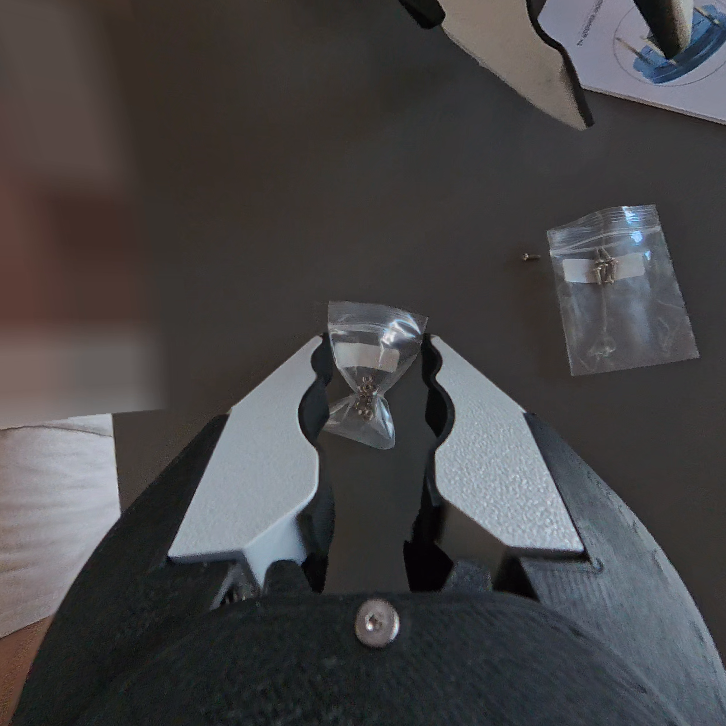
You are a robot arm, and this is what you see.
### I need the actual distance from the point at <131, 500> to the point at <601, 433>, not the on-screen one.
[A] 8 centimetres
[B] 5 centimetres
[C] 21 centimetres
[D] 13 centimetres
[C] 21 centimetres

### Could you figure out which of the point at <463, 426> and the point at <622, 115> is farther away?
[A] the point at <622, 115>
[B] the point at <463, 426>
[A] the point at <622, 115>

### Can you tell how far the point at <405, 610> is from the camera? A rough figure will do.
5 centimetres

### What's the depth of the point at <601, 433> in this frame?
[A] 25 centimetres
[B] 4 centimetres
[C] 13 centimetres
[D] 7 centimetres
[C] 13 centimetres

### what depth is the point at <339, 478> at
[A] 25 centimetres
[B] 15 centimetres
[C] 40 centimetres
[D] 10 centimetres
[B] 15 centimetres

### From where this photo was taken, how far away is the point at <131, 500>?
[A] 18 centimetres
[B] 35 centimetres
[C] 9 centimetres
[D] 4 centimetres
[A] 18 centimetres

